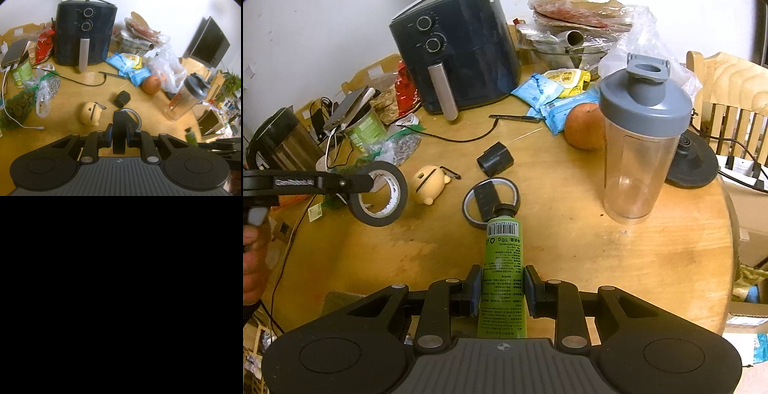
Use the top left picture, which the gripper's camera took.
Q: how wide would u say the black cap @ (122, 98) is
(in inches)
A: 1.3in.
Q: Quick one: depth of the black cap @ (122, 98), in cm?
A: 27.8cm.
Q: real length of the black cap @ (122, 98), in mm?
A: 48mm.
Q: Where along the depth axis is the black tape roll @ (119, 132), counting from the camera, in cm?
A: 12.1cm.
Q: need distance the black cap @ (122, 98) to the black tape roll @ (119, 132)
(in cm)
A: 16.5cm.
